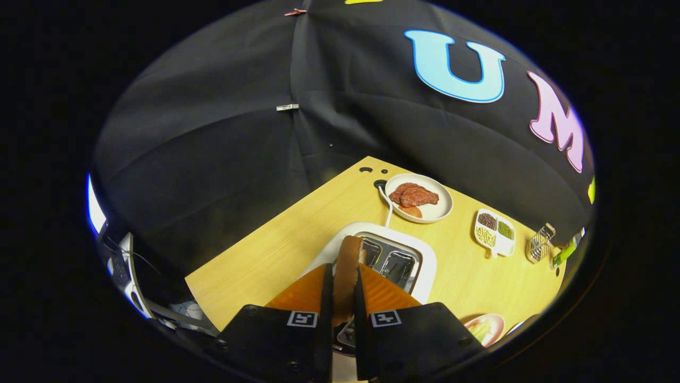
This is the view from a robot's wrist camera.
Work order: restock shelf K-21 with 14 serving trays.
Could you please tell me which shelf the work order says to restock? Shelf K-21
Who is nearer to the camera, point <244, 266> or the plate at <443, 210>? point <244, 266>
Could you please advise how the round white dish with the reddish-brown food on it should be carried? Keep it level so nothing slides off.
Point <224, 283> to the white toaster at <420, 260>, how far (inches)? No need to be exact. 14
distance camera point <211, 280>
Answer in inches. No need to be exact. 9
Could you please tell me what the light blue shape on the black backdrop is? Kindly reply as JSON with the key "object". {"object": "letter U"}
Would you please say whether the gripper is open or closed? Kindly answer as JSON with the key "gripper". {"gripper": "closed on an object"}
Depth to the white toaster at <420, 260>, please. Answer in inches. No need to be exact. 6
